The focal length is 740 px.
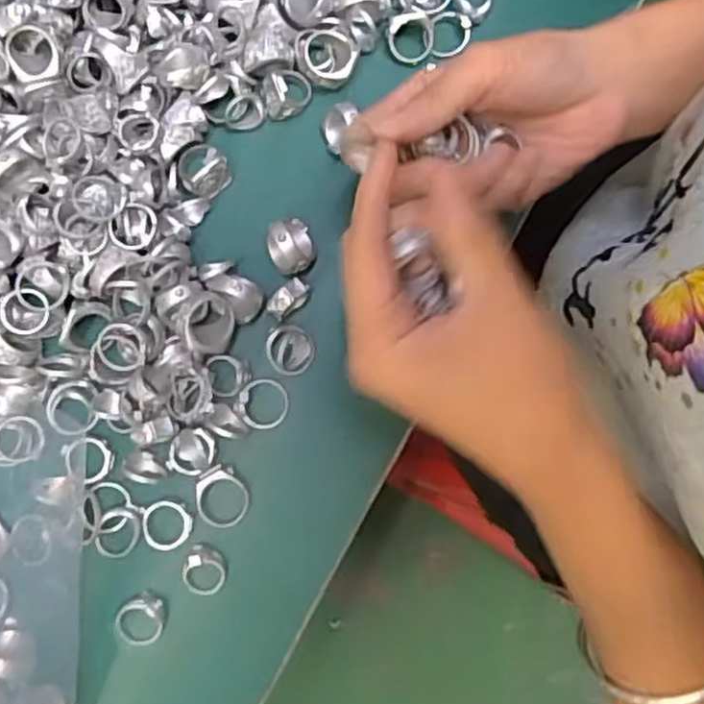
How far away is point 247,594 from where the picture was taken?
0.360 meters

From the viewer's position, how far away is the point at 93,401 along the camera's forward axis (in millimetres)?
351

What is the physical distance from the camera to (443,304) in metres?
0.266

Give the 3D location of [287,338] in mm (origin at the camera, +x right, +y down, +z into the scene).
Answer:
(-33, -9, 357)

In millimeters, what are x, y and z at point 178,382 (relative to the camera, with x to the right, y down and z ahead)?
(-86, 13, 356)

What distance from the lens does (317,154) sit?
0.375 metres

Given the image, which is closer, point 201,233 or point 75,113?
point 75,113

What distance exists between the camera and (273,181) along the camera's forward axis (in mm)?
371

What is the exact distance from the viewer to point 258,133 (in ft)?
1.221

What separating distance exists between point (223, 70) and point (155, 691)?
29.6cm

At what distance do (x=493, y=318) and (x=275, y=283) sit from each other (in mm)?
150

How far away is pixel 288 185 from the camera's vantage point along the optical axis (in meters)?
0.371

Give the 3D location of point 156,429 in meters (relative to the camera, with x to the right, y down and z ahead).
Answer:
(-0.093, 0.034, 0.345)

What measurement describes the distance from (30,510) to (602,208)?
1.053 feet

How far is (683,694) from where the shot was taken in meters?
0.293

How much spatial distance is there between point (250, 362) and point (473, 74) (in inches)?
6.73

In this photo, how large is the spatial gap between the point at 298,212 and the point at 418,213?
0.122 meters

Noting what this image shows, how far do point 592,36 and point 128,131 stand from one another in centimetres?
21.5

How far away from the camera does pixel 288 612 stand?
1.190 feet
